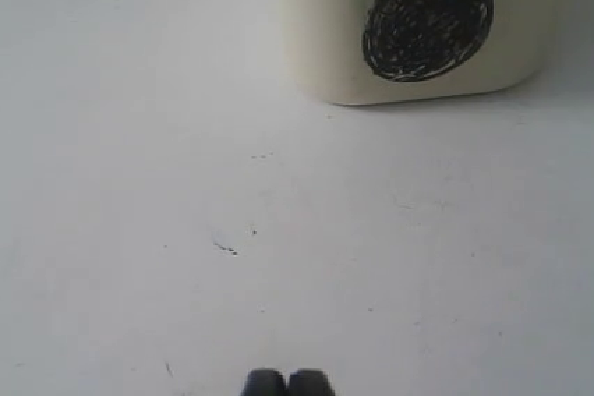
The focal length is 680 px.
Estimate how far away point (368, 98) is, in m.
0.39
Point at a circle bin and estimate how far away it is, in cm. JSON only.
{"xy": [434, 18], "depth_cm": 34.9}
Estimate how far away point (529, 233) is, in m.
0.32
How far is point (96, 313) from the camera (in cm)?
29.8
